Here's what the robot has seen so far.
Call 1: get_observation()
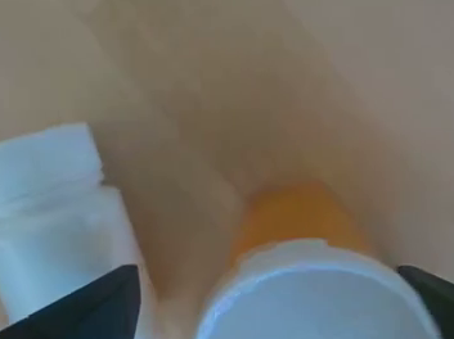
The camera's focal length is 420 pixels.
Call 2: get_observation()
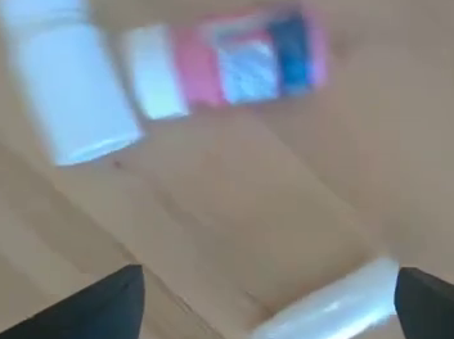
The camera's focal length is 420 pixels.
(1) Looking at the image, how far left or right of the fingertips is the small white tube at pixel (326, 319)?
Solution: right by 0.033 metres
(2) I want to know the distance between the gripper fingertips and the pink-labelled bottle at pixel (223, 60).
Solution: about 0.095 metres
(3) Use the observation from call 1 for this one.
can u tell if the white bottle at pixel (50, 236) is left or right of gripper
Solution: left
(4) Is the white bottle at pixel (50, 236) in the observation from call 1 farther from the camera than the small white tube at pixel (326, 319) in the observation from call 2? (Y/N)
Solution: N
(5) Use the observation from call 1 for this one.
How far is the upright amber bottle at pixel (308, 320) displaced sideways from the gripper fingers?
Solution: right by 0.002 metres
